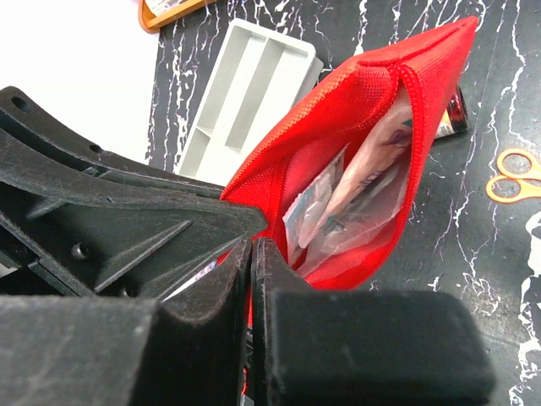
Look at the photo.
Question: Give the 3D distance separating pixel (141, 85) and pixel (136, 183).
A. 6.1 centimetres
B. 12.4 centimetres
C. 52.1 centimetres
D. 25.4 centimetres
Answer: C.

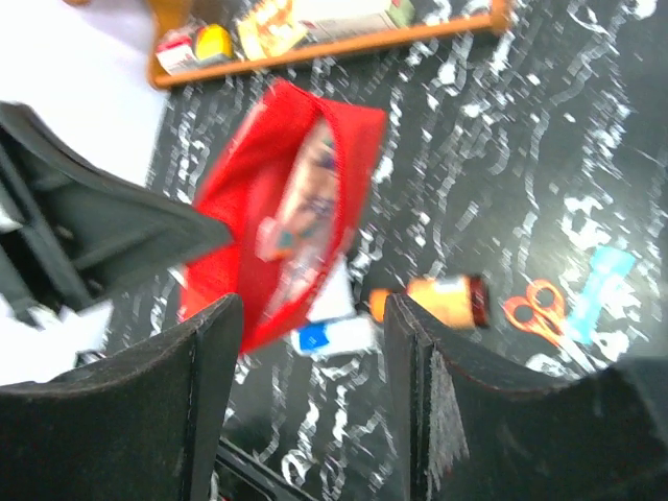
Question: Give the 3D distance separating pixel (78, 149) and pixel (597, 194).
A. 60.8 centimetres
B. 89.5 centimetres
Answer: A.

